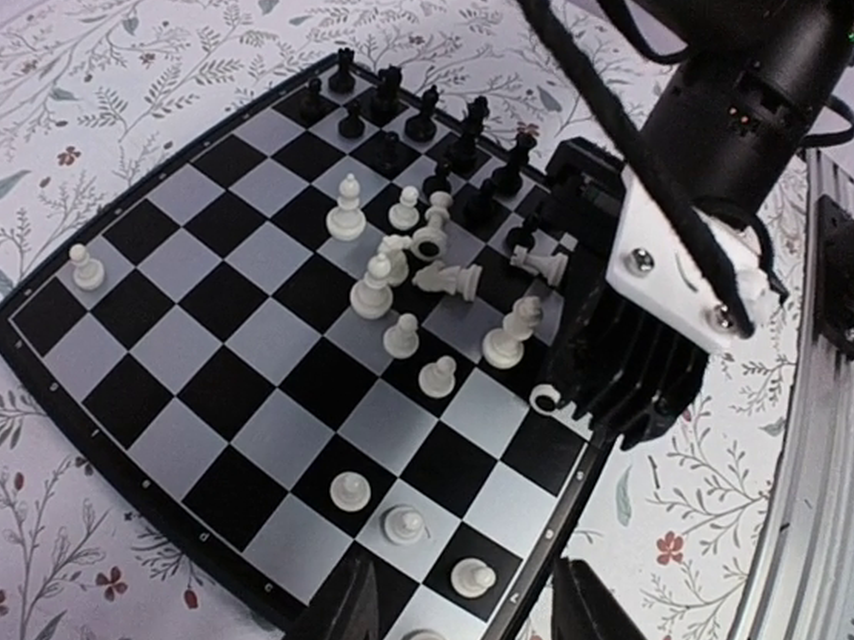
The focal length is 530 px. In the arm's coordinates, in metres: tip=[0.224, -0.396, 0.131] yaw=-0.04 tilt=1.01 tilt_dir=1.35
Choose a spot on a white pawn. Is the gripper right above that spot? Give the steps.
White pawn: at (370, 294)
Where the gripper would land: (388, 590)
Gap right in the image ≈ -0.018 m
Gap up in the image ≈ 0.122 m
Image right, in the arm's axes = (cos(yaw), sin(yaw)) = (cos(-0.04), sin(-0.04)) = (0.999, -0.040)
Image up, in the arm's axes = (-sin(yaw), cos(yaw)) = (0.040, 0.999)
Move = gap right * image right + gap up * image up = -0.018 * (0.999, -0.040) + 0.122 * (0.040, 0.999) = (-0.013, 0.123) m
Goal = tip + move = (0.224, -0.396) + (-0.013, 0.123) = (0.211, -0.273) m
Length of the move = sqrt((-0.013)^2 + 0.123^2) = 0.124 m
Lined up (within 0.02 m)? 0.124 >= 0.02, so no
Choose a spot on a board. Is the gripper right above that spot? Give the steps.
Board: at (219, 379)
Where the gripper would land: (388, 590)
Gap right in the image ≈ -0.077 m
Gap up in the image ≈ 0.078 m
Image right, in the arm's axes = (cos(yaw), sin(yaw)) = (cos(-0.04), sin(-0.04)) = (0.999, -0.040)
Image up, in the arm's axes = (-sin(yaw), cos(yaw)) = (0.040, 0.999)
Move = gap right * image right + gap up * image up = -0.077 * (0.999, -0.040) + 0.078 * (0.040, 0.999) = (-0.074, 0.081) m
Goal = tip + move = (0.224, -0.396) + (-0.074, 0.081) = (0.150, -0.315) m
Length of the move = sqrt((-0.074)^2 + 0.081^2) = 0.110 m
Lined up (within 0.02 m)? 0.110 >= 0.02, so no
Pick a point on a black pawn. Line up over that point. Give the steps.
Black pawn: at (353, 125)
Where the gripper would land: (388, 590)
Gap right in the image ≈ -0.041 m
Gap up in the image ≈ 0.238 m
Image right, in the arm's axes = (cos(yaw), sin(yaw)) = (cos(-0.04), sin(-0.04)) = (0.999, -0.040)
Image up, in the arm's axes = (-sin(yaw), cos(yaw)) = (0.040, 0.999)
Move = gap right * image right + gap up * image up = -0.041 * (0.999, -0.040) + 0.238 * (0.040, 0.999) = (-0.031, 0.239) m
Goal = tip + move = (0.224, -0.396) + (-0.031, 0.239) = (0.193, -0.157) m
Length of the move = sqrt((-0.031)^2 + 0.239^2) = 0.241 m
Already lined up (within 0.02 m)? 0.241 >= 0.02, so no
